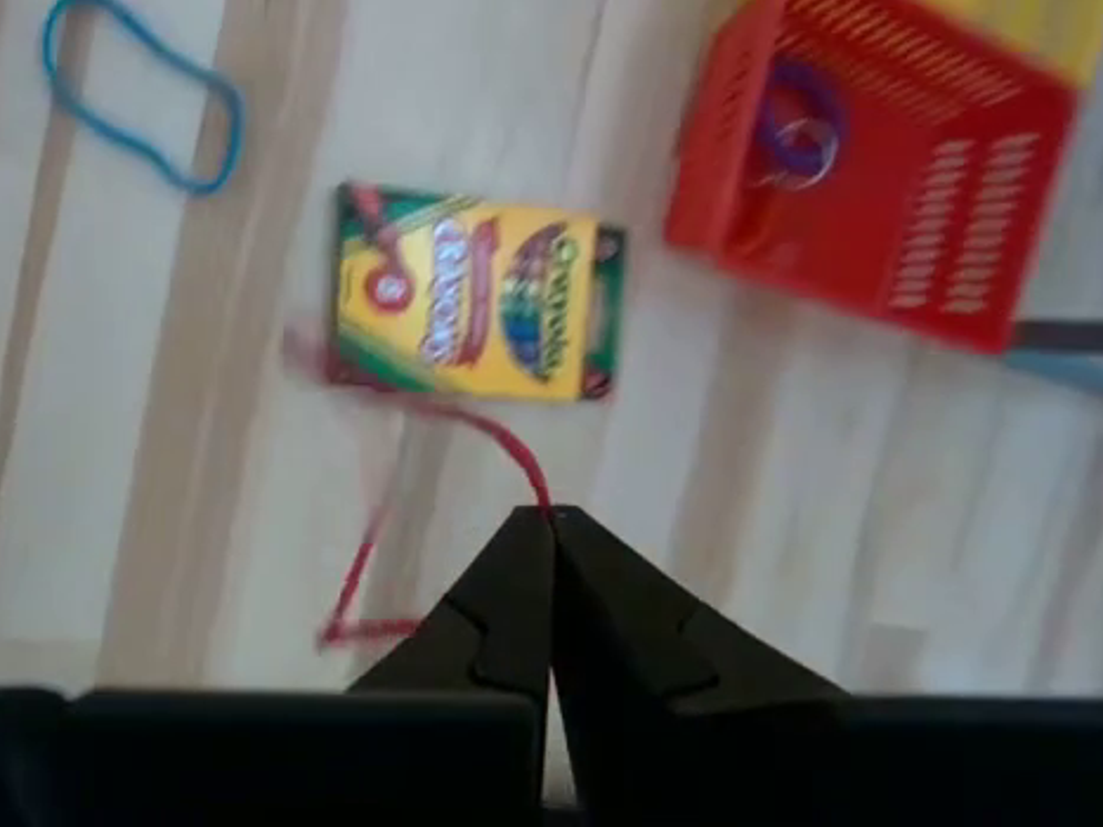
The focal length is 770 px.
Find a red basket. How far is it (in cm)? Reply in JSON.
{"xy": [901, 239], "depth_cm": 35.5}
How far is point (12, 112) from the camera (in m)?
0.235
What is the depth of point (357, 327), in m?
0.268
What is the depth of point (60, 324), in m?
0.247
